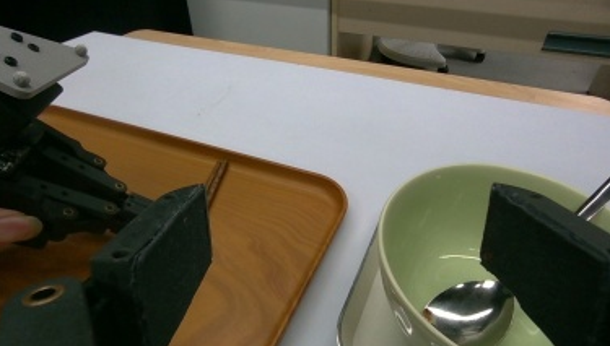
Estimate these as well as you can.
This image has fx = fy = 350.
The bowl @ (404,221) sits 19.0 centimetres from the camera.
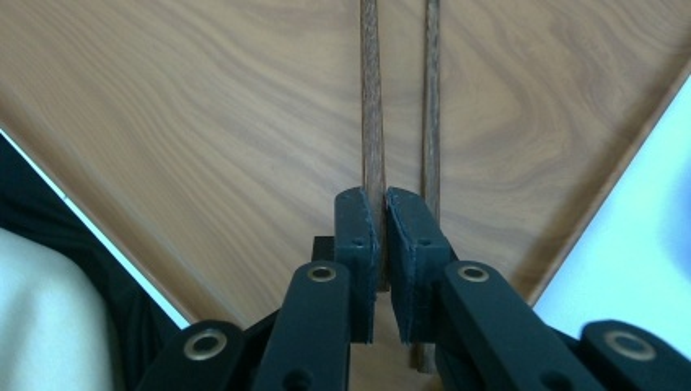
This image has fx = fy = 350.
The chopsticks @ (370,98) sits 12.0 centimetres from the camera.
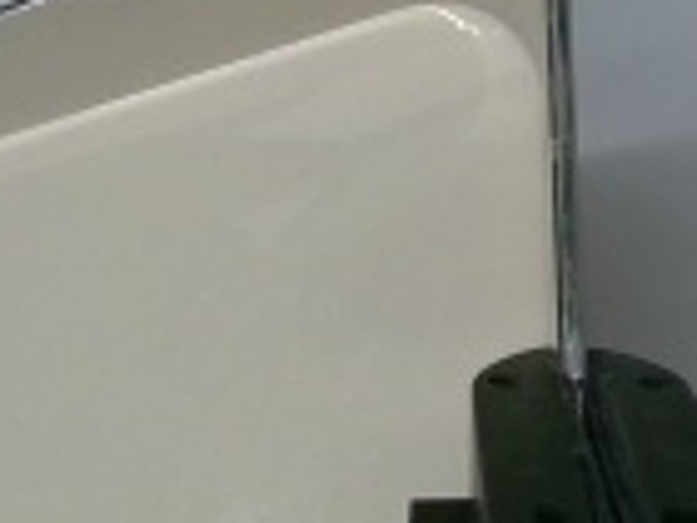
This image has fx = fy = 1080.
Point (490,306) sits 13.0 centimetres from the camera.
